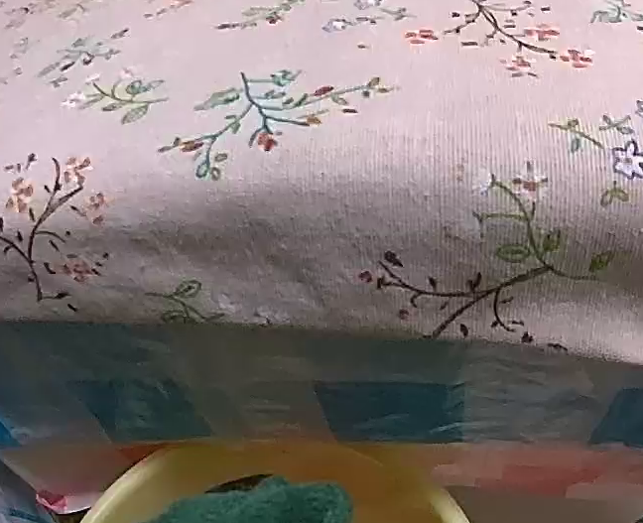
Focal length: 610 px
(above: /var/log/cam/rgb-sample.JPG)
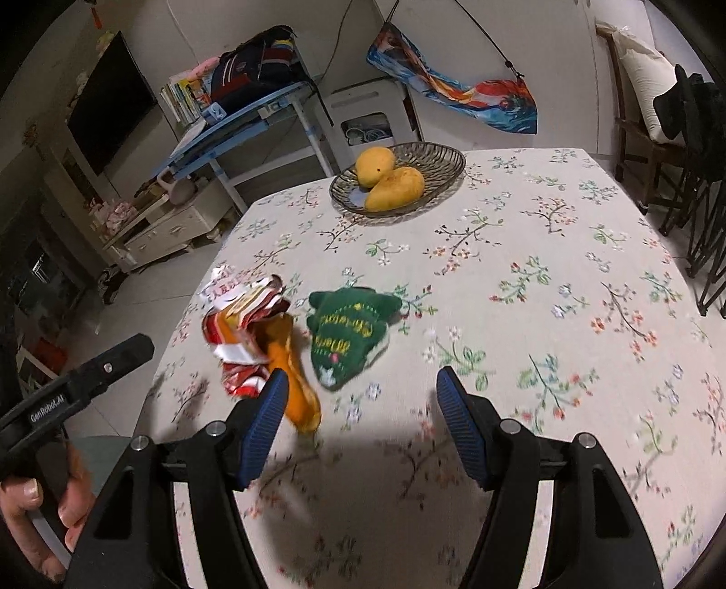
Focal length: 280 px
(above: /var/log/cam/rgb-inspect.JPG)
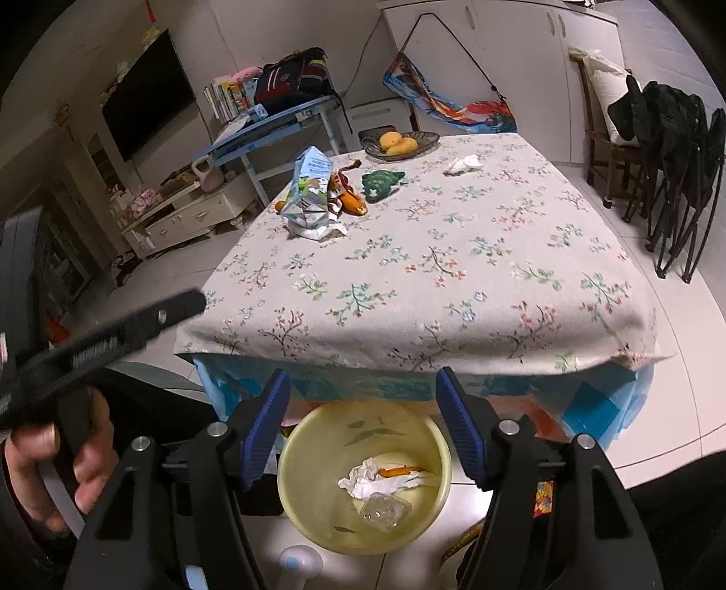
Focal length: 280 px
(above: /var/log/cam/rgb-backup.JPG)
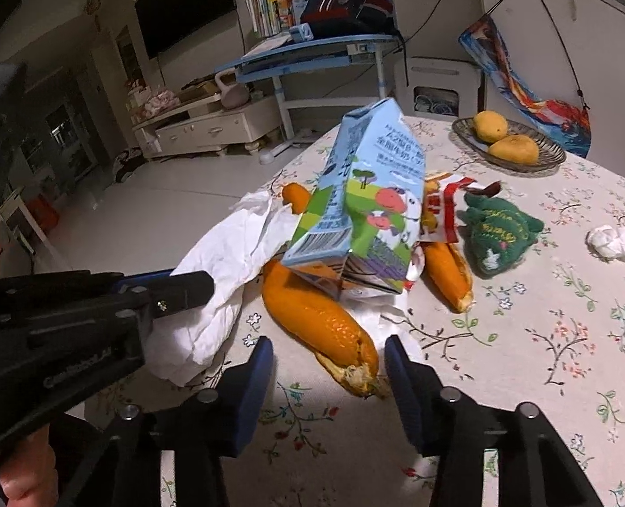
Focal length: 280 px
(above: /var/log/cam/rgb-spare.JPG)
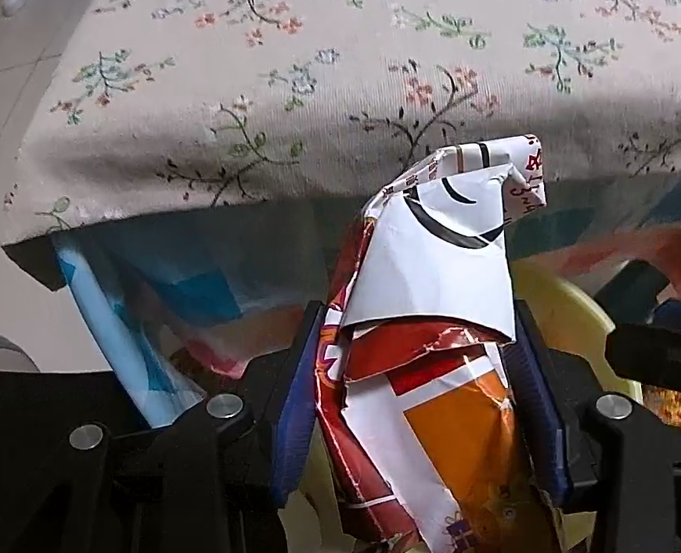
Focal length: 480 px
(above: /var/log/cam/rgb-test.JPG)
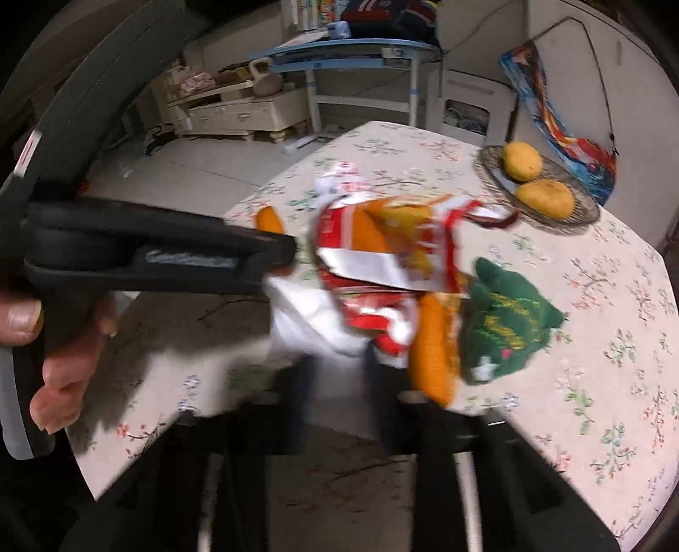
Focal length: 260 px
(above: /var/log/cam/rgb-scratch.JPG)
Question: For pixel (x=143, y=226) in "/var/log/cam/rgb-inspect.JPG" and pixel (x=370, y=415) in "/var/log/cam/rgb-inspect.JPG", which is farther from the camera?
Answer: pixel (x=143, y=226) in "/var/log/cam/rgb-inspect.JPG"

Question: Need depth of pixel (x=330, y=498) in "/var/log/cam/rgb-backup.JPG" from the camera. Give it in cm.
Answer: 38.7 centimetres

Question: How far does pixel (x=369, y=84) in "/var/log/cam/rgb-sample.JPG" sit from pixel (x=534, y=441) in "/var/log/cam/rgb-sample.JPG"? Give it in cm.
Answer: 15.4 centimetres

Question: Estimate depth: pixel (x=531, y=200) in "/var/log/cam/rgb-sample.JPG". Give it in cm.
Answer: 12.6 centimetres

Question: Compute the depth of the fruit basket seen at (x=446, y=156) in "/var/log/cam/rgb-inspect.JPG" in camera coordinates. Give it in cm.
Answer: 27.7 centimetres

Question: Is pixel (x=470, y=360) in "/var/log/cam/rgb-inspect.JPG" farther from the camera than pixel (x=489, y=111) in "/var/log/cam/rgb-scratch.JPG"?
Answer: no

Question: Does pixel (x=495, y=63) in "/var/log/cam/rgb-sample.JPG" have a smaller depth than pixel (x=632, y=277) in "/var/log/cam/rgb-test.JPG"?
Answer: yes

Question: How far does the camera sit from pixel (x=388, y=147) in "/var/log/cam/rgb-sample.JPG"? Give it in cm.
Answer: 13.5 centimetres

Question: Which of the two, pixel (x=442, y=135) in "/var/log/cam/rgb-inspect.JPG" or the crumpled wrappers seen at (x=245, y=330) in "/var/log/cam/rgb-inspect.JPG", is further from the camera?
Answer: pixel (x=442, y=135) in "/var/log/cam/rgb-inspect.JPG"

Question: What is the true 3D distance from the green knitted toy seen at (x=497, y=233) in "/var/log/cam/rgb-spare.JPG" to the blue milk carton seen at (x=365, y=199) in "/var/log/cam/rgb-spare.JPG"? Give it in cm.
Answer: 9.2 centimetres

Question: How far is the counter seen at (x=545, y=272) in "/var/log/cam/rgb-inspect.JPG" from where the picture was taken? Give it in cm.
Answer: 16.2 centimetres

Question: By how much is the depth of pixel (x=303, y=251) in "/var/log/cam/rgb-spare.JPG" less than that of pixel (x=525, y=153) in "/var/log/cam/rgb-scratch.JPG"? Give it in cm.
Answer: 8.5 centimetres

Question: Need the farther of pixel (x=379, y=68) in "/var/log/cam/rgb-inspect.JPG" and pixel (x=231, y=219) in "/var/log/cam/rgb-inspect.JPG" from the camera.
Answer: pixel (x=231, y=219) in "/var/log/cam/rgb-inspect.JPG"

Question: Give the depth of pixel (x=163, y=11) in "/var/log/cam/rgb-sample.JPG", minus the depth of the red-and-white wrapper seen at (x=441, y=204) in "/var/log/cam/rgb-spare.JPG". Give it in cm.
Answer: 10.1 centimetres

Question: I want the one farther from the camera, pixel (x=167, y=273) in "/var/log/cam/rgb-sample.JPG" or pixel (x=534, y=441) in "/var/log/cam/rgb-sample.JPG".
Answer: pixel (x=534, y=441) in "/var/log/cam/rgb-sample.JPG"

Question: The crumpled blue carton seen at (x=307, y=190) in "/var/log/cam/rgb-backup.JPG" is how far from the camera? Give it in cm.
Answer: 30.0 centimetres

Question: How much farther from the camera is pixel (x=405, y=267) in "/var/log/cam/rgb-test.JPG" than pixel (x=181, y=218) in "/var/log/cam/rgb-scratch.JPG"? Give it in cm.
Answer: 3.6 centimetres

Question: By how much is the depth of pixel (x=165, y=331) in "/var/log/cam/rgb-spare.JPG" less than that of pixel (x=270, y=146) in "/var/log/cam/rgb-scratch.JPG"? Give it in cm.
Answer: 121.9 centimetres

